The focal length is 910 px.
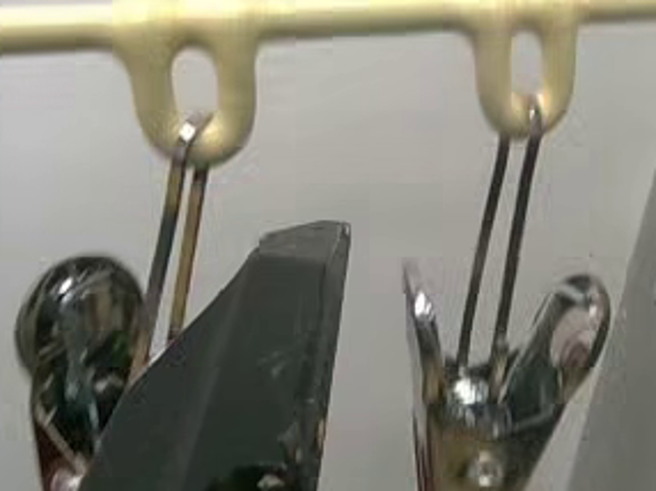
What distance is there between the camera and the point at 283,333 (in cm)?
7.8

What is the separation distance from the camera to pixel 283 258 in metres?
0.09

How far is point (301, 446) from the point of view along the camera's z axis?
67 mm

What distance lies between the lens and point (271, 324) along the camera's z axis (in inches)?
3.12

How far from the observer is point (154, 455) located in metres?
0.07

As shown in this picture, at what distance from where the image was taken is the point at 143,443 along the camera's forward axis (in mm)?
70

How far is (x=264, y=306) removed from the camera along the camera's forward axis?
0.08 metres

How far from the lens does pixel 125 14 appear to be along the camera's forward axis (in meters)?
0.11
